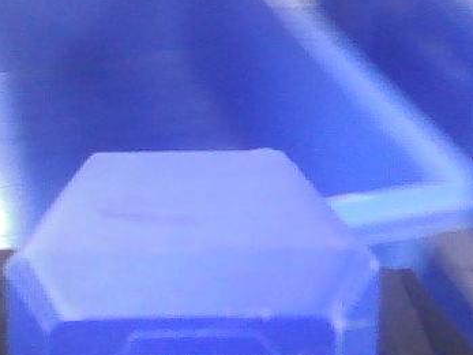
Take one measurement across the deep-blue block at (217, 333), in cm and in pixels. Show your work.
True span ≈ 4.2 cm
Opposite edges: (8, 333), (376, 333)
Apparent span = 376 − 8 = 368 px
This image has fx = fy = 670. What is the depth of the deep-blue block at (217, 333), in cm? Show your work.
Depth = focal length × true span / apparent span = 670 × 4.2 / 368 = 7.6 cm
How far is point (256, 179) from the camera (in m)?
0.107
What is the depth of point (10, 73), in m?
0.707
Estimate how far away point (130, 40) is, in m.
0.715
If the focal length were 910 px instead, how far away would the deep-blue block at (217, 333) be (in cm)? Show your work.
Depth = focal length × true span / apparent span = 910 × 4.2 / 368 = 10.4 cm
